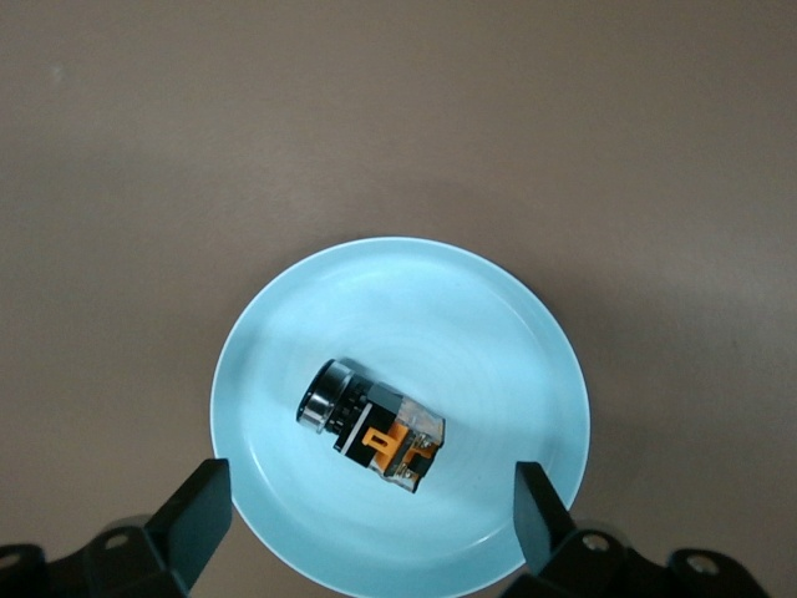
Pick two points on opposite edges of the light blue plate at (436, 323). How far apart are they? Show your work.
Actual size: about 18.6 cm
Edges: (211, 417), (588, 417)
Size in pixels = 588 - 211 = 377 px
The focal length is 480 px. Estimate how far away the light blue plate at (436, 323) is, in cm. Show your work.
Distance from the camera = focal length * actual size / size in pixels = 480 * 18.6 / 377 = 23.7 cm
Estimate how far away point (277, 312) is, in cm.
24.3
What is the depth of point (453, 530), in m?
0.253
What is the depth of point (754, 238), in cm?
23.0
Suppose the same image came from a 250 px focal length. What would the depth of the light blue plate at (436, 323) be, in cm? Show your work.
Distance from the camera = focal length * actual size / size in pixels = 250 * 18.6 / 377 = 12.3 cm
